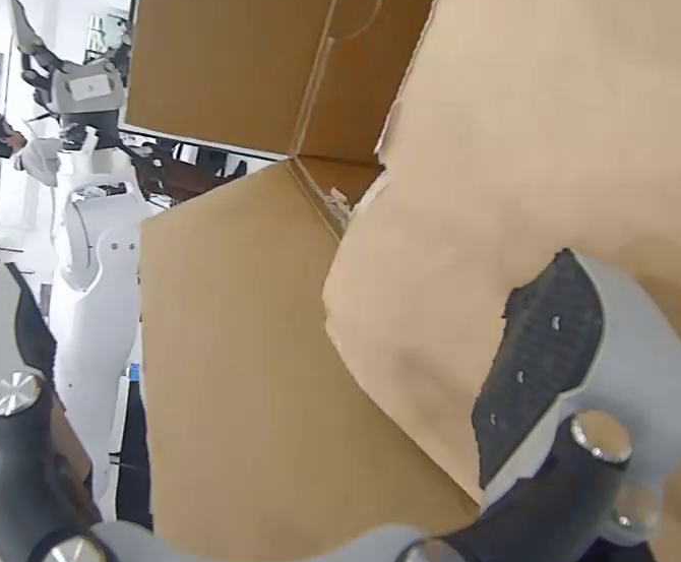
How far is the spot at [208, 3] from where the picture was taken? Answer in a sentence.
Along the camera's viewing axis, the spot at [208, 3] is 27.5 centimeters out.
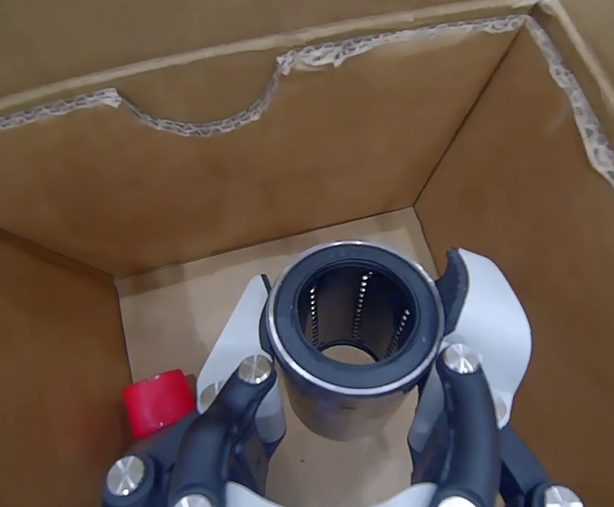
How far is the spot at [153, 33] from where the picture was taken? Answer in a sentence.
Along the camera's viewing axis, the spot at [153, 33] is 10.0 centimeters out.
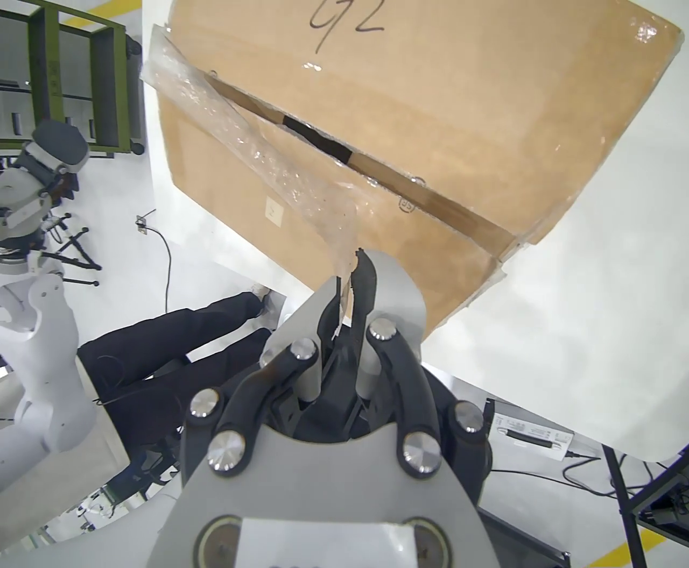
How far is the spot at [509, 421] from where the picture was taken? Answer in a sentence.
Along the camera's viewing axis, the spot at [509, 421] is 85.4 centimeters out.
